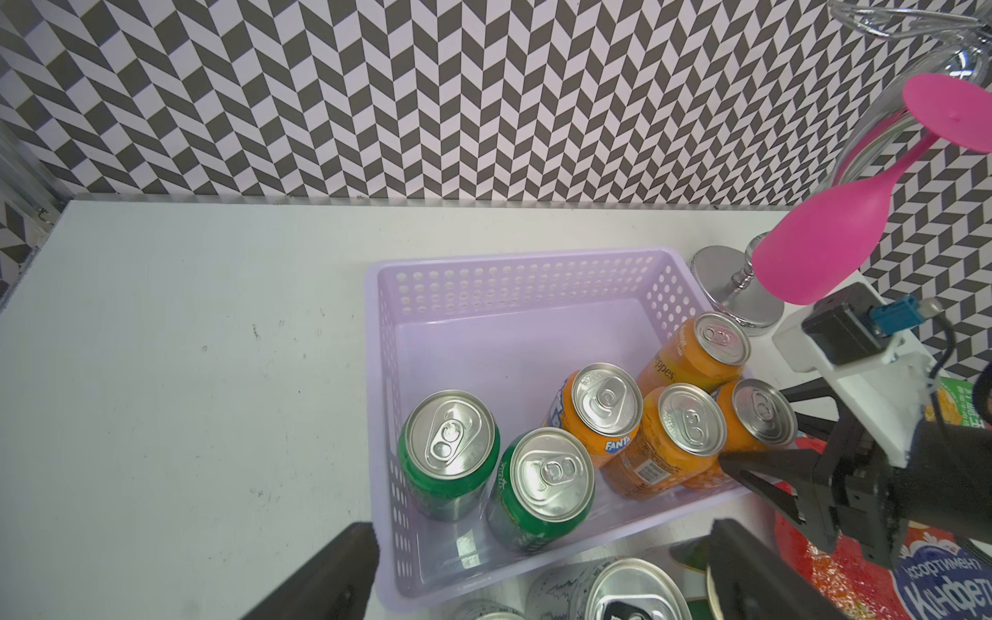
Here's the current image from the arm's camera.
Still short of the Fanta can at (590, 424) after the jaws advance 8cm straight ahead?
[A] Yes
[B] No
[A] Yes
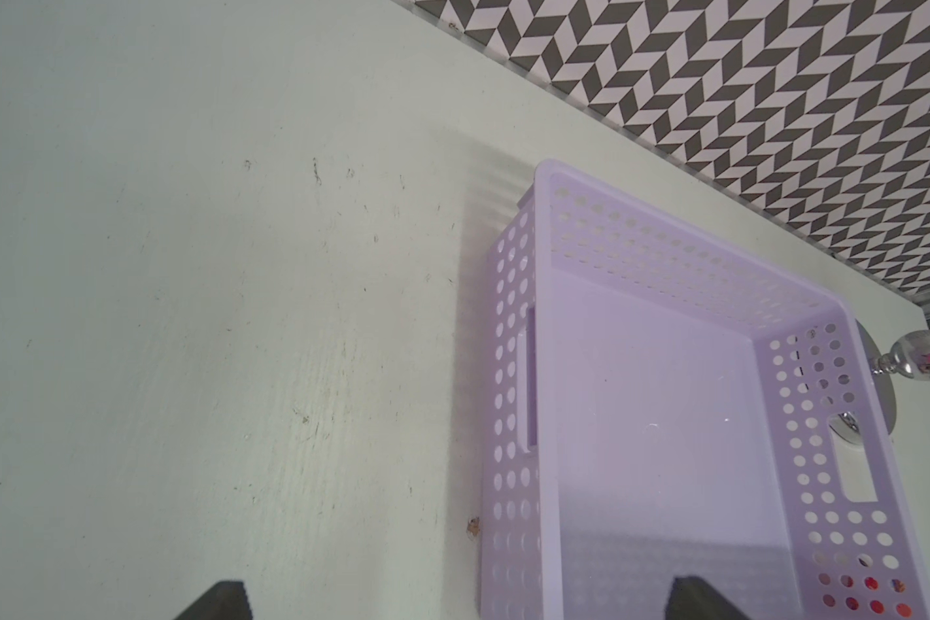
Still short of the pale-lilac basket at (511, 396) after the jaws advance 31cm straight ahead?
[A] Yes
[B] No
[B] No
